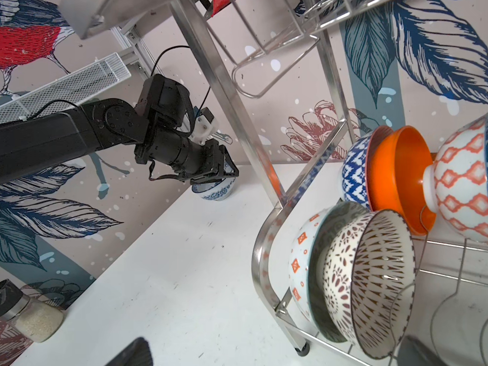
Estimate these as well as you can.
what's the side-to-side gap from the fingers to the white dark-dotted round bowl near <369, 265>
Give it in millimeters.
=> right: 100
What is the depth gap between the gripper fingertips and the orange bowl near <389, 180>, along the approach direction only (millimeters)? Leave out the unit.
=> 163
How far is the orange bowl near <389, 180> laterally from where the fingertips are (millimeters)?
=> right: 112
Forward distance along the gripper's axis, fingertips to the white dark-dotted round bowl near <369, 265> (millimeters)? Leave out the unit.
=> 143
